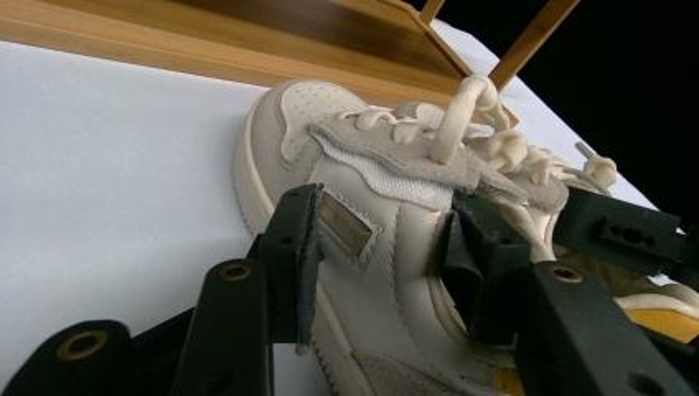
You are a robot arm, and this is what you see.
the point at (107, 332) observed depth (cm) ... 5.6
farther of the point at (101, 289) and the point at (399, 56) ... point at (399, 56)
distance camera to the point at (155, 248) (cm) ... 11.8
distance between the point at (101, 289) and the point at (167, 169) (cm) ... 5.3
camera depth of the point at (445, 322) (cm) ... 8.2
